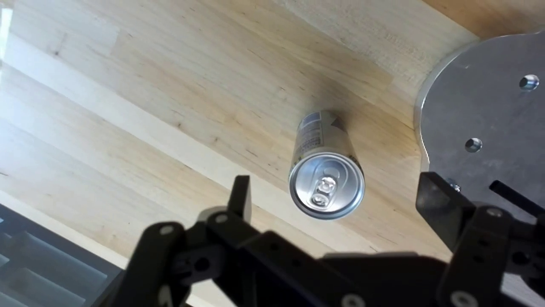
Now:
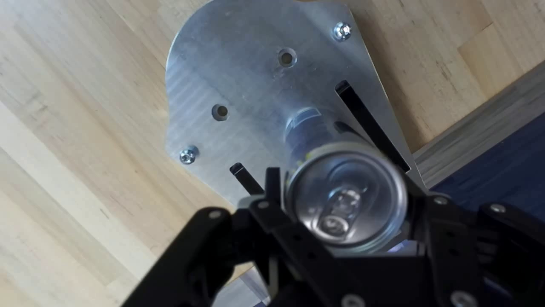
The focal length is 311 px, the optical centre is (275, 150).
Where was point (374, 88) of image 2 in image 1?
out of view
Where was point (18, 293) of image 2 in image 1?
out of view
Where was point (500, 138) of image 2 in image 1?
out of view
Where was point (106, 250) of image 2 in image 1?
hidden
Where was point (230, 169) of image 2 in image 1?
[490, 187]
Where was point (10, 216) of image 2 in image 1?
hidden
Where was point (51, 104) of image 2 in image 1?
hidden
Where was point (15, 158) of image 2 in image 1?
[297, 226]
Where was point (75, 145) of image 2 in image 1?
hidden
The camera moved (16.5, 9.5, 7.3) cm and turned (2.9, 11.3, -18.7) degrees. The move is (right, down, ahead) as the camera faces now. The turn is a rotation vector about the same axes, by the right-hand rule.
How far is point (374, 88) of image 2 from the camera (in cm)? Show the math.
Same point in image 1: out of view, so can't triangulate
Estimated depth: about 25.2 cm
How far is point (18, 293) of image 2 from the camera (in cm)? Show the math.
Same point in image 1: out of view, so can't triangulate
Estimated depth: about 33.1 cm
